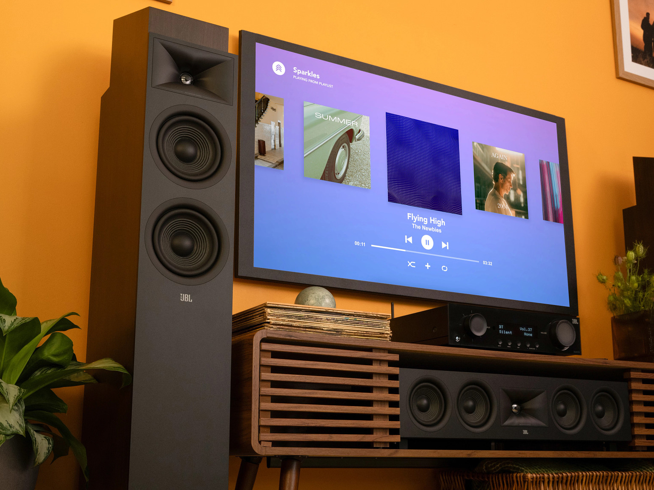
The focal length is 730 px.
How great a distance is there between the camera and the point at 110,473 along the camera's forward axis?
1376 millimetres

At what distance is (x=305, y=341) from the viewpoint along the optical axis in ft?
5.01

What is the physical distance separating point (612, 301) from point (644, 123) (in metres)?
1.01

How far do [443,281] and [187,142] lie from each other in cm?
107

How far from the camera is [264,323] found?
154 cm

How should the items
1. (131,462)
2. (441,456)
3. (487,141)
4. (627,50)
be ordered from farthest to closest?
(627,50) > (487,141) > (441,456) > (131,462)

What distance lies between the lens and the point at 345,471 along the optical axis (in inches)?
80.4

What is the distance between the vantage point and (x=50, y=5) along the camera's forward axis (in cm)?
190

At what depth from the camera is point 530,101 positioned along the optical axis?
2.68 m

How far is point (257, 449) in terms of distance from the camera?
1.40m

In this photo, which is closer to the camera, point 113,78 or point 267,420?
point 267,420

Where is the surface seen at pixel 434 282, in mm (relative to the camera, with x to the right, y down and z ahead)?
(332, 117, 2250)

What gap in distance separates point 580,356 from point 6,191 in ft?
5.84

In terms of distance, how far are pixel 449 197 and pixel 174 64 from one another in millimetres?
1106

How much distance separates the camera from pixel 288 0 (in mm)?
2251

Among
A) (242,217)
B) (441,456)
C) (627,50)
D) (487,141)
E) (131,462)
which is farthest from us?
(627,50)

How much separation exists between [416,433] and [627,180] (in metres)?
1.71

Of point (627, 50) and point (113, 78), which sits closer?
point (113, 78)

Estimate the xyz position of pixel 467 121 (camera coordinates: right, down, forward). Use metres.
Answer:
(0.47, -0.42, 2.45)

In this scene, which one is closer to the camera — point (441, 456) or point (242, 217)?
point (441, 456)

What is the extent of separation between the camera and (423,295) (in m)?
2.21

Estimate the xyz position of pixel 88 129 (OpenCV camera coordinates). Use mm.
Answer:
(-621, -302, 1886)

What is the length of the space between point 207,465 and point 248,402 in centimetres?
15
